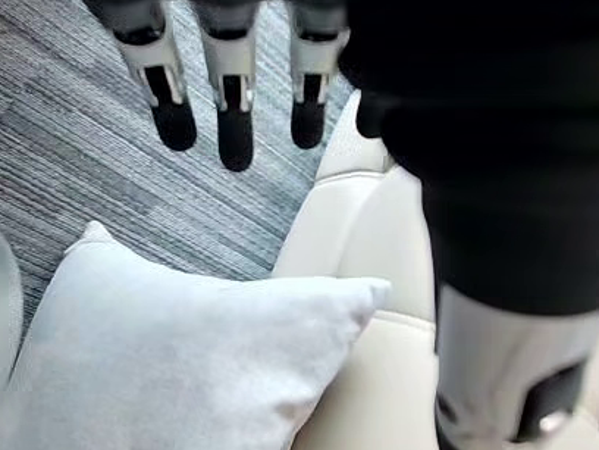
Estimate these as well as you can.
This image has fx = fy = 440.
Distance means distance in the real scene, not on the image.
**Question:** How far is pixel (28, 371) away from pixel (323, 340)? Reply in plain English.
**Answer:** My estimate is 11.7 in.

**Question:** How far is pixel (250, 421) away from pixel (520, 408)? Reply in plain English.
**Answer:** My estimate is 11.7 in.

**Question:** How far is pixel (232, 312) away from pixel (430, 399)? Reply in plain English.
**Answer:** My estimate is 7.2 in.

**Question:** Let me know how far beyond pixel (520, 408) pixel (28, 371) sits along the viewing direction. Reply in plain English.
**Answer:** Just about 13.8 in.

